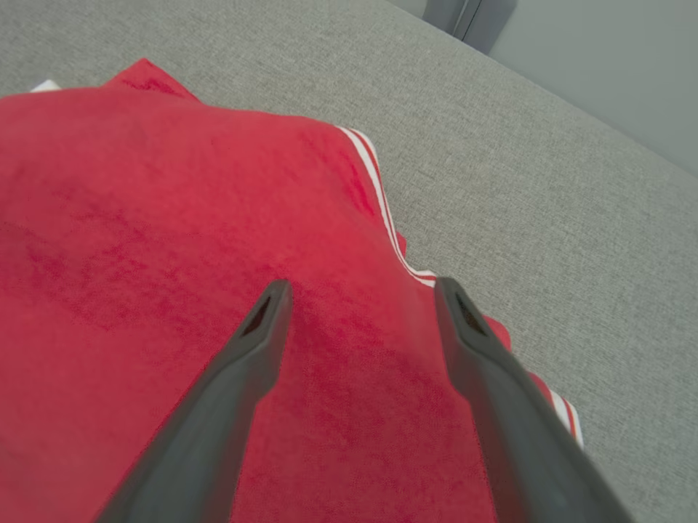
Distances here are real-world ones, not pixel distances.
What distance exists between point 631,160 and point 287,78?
23.3 cm

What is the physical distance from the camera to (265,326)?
89 mm

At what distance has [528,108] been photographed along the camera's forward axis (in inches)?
9.26

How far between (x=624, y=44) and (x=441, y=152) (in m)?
0.384

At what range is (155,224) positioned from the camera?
11.6cm

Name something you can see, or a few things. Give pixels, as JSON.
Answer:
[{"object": "striped hem", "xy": [385, 210]}]

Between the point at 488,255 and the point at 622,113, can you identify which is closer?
the point at 488,255

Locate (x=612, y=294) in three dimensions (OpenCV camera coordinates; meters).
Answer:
(0.151, 0.019, 0.202)

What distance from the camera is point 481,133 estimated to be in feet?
0.723

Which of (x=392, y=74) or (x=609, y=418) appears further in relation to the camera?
(x=392, y=74)

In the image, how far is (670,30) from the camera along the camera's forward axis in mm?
368

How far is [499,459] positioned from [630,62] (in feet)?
1.792

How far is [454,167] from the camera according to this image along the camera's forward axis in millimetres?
208

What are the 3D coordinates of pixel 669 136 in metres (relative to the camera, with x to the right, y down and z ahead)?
(0.432, -0.169, 0.466)

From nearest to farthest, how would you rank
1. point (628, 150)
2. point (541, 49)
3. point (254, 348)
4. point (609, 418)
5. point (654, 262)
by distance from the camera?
point (254, 348), point (609, 418), point (654, 262), point (628, 150), point (541, 49)

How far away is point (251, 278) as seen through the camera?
4.77 inches

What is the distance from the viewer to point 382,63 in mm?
223

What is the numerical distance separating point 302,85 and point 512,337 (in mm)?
182
